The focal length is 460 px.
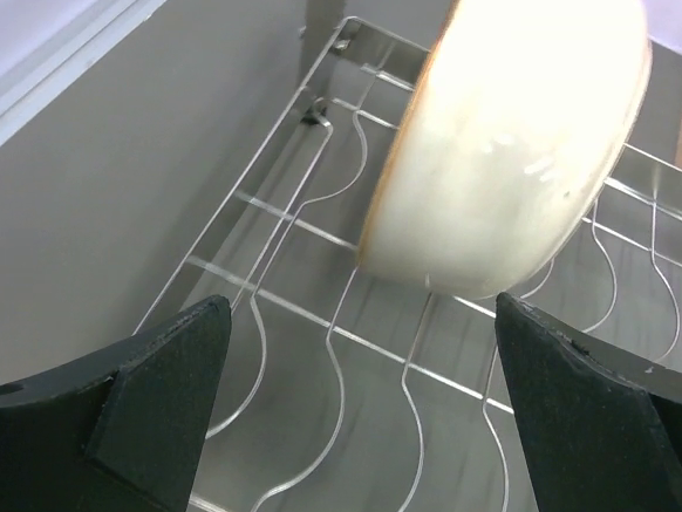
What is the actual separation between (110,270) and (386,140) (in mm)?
192

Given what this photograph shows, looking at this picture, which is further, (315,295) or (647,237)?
(647,237)

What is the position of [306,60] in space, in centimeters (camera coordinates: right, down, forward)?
(-2.1, -12.1, 28.1)

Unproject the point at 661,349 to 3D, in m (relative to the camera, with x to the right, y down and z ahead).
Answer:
(0.207, 0.060, 0.286)

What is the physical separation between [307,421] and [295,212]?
0.391 ft

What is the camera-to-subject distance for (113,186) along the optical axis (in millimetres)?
268

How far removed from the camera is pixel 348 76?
0.338 m

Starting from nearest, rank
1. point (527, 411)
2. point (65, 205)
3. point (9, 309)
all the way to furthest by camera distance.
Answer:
point (527, 411)
point (9, 309)
point (65, 205)

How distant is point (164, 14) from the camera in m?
0.334

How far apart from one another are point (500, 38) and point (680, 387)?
3.66 inches

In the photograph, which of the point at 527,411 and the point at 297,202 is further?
the point at 297,202

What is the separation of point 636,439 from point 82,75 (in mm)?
345

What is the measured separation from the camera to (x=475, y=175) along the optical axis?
128mm

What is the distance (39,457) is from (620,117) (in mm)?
151

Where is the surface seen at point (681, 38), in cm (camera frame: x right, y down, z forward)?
(33.1, -21.2, 42.4)

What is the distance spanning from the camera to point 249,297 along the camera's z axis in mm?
254

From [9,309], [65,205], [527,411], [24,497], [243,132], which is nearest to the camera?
[24,497]

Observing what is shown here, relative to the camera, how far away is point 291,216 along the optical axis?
0.278 meters

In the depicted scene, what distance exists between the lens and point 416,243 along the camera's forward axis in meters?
0.146

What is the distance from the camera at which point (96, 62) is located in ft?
1.003

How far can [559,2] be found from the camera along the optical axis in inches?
4.73

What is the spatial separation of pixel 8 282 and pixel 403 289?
20.9 centimetres

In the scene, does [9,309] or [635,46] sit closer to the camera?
[635,46]
